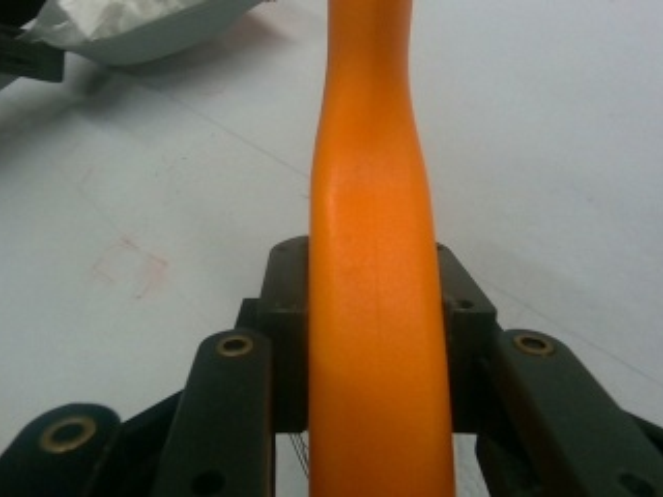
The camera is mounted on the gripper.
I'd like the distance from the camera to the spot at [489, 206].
8.4 inches

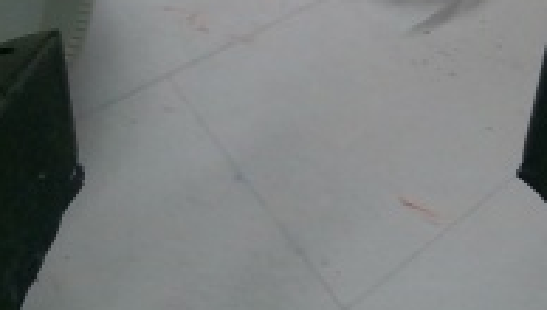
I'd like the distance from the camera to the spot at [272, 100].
7.8 inches

